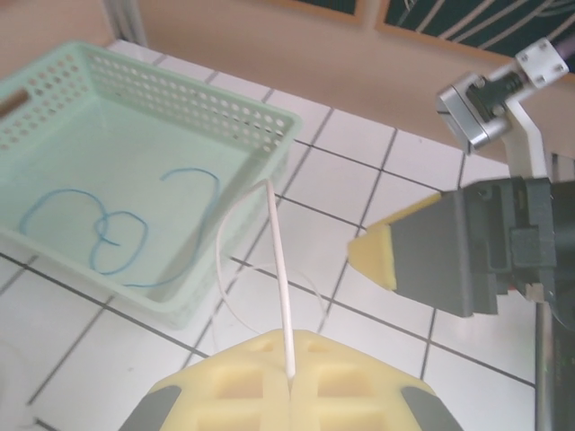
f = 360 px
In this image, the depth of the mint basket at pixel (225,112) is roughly 44.1 cm.
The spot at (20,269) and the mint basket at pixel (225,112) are 28.0 cm apart.
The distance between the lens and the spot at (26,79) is 42.0 cm.
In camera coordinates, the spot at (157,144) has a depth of 46.8 cm.
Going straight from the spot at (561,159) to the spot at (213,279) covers 51.2 cm.
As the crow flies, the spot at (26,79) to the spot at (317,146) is 36.6 cm.
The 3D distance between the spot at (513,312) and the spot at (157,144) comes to 46.1 cm.
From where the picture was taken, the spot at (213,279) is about 35.1 cm away.
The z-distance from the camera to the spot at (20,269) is 36.0 cm.
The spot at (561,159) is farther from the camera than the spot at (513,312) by 13.8 cm.
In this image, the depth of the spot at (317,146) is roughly 48.9 cm.
